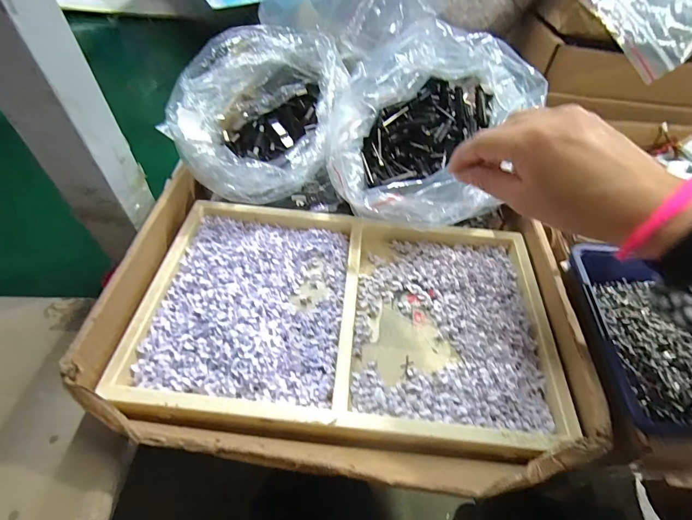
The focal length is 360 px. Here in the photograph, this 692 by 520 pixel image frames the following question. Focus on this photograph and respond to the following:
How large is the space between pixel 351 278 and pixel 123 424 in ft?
0.609

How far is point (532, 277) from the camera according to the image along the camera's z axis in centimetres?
31.9

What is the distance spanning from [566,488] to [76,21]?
137.1 centimetres

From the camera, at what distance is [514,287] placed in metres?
0.319

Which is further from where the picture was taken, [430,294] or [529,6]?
[529,6]

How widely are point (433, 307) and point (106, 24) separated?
0.902m

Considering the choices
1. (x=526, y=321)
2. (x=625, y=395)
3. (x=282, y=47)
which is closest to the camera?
(x=625, y=395)

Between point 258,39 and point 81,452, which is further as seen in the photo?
point 258,39

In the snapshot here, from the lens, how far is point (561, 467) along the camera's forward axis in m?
0.221

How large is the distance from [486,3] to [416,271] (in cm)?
42.8

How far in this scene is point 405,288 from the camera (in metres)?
0.325

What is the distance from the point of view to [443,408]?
0.256m

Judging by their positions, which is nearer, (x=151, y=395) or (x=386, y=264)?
(x=151, y=395)

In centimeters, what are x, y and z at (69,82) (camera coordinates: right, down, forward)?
(-16.8, -10.8, 21.7)

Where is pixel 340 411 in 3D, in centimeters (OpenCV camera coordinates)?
(-0.3, 10.1, 24.0)

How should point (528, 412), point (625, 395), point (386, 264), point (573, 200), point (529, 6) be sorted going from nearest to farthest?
1. point (573, 200)
2. point (625, 395)
3. point (528, 412)
4. point (386, 264)
5. point (529, 6)

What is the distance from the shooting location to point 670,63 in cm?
35.6

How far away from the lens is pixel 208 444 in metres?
0.216

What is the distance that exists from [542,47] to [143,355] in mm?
577

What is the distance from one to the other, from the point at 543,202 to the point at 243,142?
1.120 ft

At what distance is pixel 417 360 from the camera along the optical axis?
28.4 cm

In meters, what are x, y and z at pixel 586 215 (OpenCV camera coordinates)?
(0.137, -0.025, 0.202)

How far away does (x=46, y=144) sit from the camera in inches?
9.23
